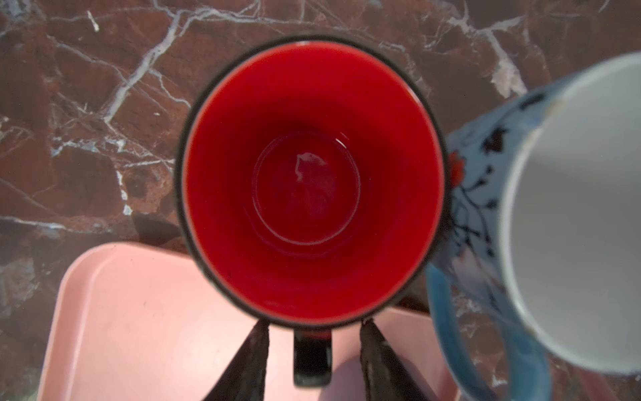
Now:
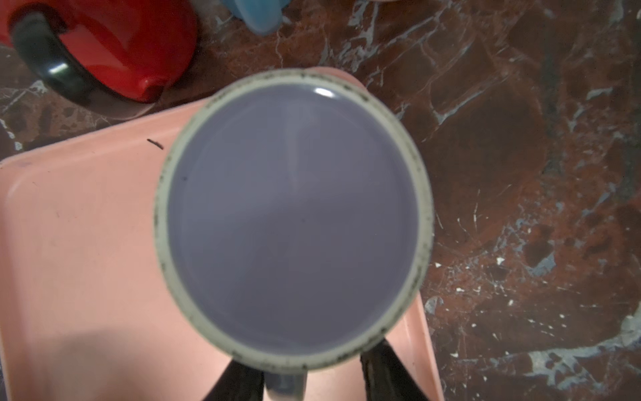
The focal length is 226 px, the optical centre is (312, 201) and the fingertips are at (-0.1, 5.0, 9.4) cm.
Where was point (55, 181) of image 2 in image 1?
[156, 271]
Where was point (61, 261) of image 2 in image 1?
[128, 348]
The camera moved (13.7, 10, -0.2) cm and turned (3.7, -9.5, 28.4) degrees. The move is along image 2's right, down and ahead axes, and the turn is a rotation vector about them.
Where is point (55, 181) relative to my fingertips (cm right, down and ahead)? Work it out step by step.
Same point in image 1: (156, 271)
Lens distortion: small
Corrected for the turn = (156, 271) rotated by (-3.7, 9.5, -28.4) degrees = (252, 335)
Parallax in x = 252 - 55 = 197 px
Pixels from centre = 252 - 312 = -60 px
Depth = (focal length * move right - pixels from centre * move ahead) / parallax = (226 * 13.7 - (-60) * (-0.2)) / 197 = (3096.2 - 12) / 197 = 3084.2 / 197 = 15.7 cm
Right of the camera = (x - centre x) * depth / focal length = (55 - 312) * 15.7 / 226 = -17.9 cm
Down from the camera = (y - centre y) * depth / focal length = (181 - 201) * 15.7 / 226 = -1.4 cm
From the fingertips = (right, down, depth) - fingertips = (-17.9, -1.4, 15.7) - (-0.1, 5.0, 9.4) = (-17.8, -6.4, 6.3) cm
Between the fingers? no
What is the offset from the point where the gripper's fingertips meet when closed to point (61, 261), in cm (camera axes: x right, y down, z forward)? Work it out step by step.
Same point in image 1: (128, 348)
Lens distortion: small
Corrected for the turn = (128, 348) rotated by (-3.7, 9.5, -28.4) degrees = (262, 416)
Parallax in x = 262 - 61 = 201 px
Pixels from centre = 262 - 312 = -50 px
Depth = (focal length * move right - pixels from centre * move ahead) / parallax = (226 * 13.7 - (-50) * (-0.2)) / 201 = (3096.2 - 10) / 201 = 3086.2 / 201 = 15.4 cm
Right of the camera: about -17.2 cm
Down from the camera: about 3.8 cm
From the fingertips = (right, down, depth) - fingertips = (-17.2, 3.8, 15.4) - (-0.1, 5.0, 9.4) = (-17.1, -1.2, 6.0) cm
Between the fingers? no
